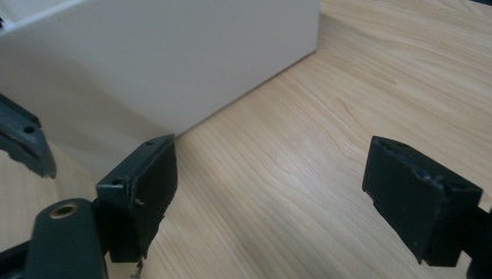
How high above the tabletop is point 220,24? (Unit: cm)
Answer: Its height is 8.9 centimetres.
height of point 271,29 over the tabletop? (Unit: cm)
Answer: Its height is 6.0 centimetres.
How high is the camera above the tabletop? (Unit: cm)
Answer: The camera is at 19.7 centimetres.
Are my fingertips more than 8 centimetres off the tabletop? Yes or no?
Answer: yes
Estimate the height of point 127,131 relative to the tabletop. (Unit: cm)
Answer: It's 4.1 centimetres up.
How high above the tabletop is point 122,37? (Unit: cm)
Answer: It's 11.3 centimetres up.
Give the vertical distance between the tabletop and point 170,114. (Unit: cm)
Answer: Its height is 3.3 centimetres.
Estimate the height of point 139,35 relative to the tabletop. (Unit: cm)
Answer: Its height is 10.9 centimetres.
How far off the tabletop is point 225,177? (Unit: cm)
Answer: It's 0.0 centimetres up.
